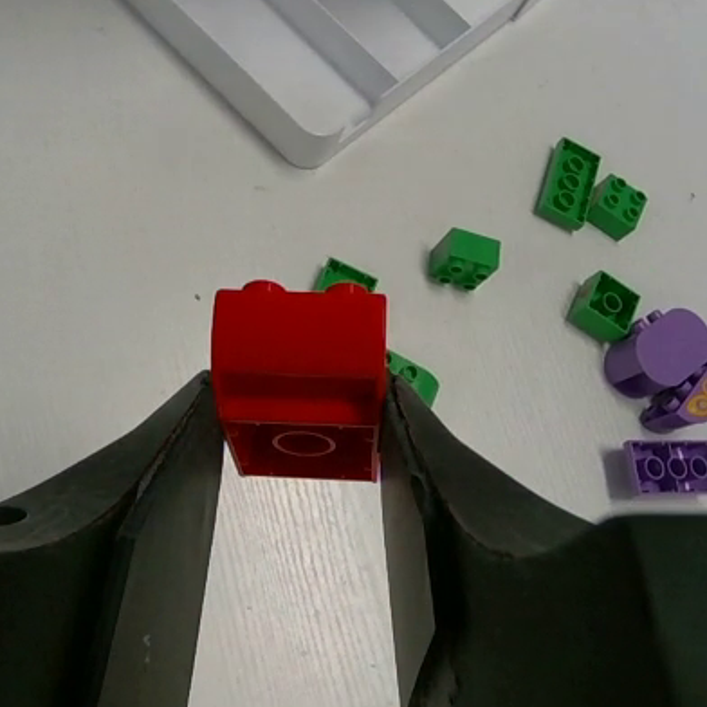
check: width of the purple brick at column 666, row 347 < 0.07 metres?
Yep.

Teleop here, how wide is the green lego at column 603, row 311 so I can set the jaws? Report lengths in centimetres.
3.9 centimetres.

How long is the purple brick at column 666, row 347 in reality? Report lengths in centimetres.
6.8 centimetres.

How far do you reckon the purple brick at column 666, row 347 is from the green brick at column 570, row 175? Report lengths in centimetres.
13.6 centimetres.

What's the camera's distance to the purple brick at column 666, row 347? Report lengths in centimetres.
42.9 centimetres.

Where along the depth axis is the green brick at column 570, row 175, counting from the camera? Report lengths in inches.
19.3 inches.

